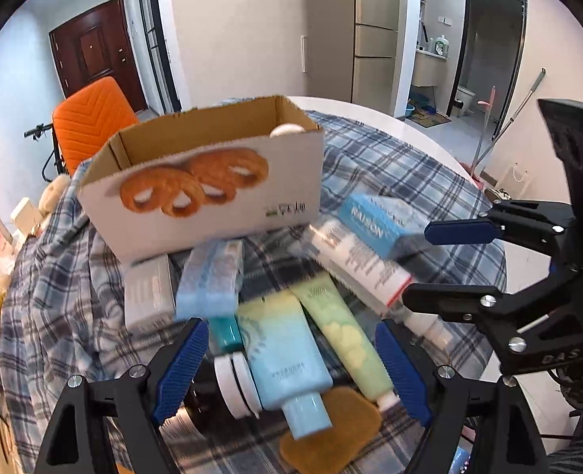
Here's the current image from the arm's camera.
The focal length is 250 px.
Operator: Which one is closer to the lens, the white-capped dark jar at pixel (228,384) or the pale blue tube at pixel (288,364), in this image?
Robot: The white-capped dark jar.
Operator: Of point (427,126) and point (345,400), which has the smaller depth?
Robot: Point (345,400).
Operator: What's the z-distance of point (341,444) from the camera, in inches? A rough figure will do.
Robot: 4 inches.
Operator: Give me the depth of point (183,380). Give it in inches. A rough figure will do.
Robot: 3 inches.
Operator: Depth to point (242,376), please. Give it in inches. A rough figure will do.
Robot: 4 inches.
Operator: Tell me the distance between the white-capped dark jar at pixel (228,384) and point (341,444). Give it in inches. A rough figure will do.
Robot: 3 inches.
